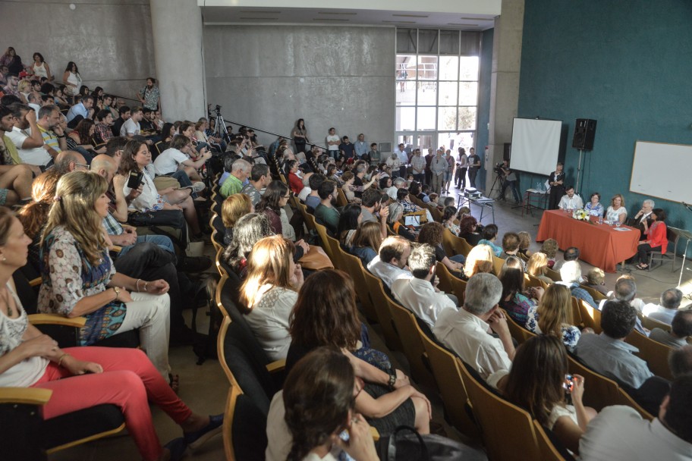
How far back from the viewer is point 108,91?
1183 cm

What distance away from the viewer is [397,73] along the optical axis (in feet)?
47.8

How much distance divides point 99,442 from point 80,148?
4.07m

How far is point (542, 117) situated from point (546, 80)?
2.92 ft

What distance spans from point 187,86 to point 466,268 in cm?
761

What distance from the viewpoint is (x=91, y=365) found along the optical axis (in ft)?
6.46

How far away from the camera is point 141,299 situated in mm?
2527

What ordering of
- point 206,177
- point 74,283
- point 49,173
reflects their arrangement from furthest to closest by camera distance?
point 206,177 → point 49,173 → point 74,283

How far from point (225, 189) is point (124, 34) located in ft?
30.1

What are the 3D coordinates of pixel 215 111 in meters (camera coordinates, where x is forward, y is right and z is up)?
(12.63, -3.48, 3.17)

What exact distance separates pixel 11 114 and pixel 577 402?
14.9 ft

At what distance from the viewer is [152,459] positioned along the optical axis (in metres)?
1.98

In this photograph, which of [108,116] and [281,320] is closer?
[281,320]

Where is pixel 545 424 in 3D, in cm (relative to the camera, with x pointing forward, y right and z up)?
(197, 83, -81)

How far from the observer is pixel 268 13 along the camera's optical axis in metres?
11.4

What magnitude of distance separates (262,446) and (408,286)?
169 centimetres

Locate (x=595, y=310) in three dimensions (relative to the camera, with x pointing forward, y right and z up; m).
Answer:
(3.76, 1.99, -0.64)

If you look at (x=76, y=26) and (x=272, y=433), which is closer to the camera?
(x=272, y=433)

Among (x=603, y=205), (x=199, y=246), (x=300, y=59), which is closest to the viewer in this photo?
(x=199, y=246)

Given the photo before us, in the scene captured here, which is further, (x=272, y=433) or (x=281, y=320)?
(x=281, y=320)

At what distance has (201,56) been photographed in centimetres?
977

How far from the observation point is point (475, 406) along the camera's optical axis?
221 centimetres

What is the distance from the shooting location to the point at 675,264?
807 cm
